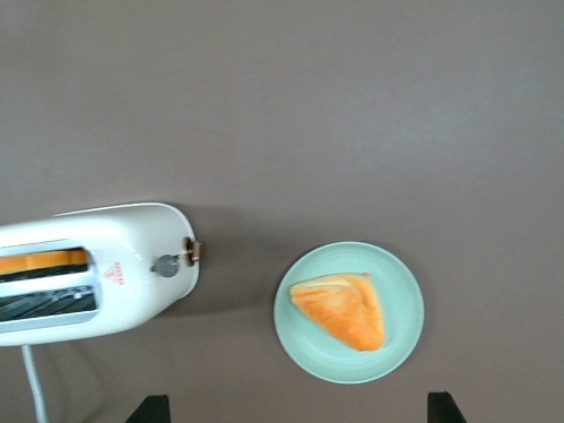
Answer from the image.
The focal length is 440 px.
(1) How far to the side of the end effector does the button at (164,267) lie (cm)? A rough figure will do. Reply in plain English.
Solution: Centering the tool tip on the button at (164,267) calls for a sideways translation of 17 centimetres to the left.
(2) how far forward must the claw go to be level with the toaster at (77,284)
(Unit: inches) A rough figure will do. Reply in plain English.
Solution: The forward distance from the fingertips along the tool axis to the toaster at (77,284) is 12 inches.
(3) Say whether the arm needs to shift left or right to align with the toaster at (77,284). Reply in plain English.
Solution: In this image, the toaster at (77,284) sits on the gripper's left.
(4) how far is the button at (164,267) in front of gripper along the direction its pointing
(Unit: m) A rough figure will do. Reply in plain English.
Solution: The button at (164,267) lies ahead of the gripper tips, along the gripper axis, by 0.30 metres.
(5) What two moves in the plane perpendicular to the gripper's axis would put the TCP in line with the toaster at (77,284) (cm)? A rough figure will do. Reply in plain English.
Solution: The sideways and vertical offset from the gripper's axis to the toaster at (77,284) is 26 centimetres to the left and 3 centimetres down.
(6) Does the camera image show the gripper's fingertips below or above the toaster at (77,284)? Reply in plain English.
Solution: The gripper's fingertips appear below the toaster at (77,284) in the camera image.
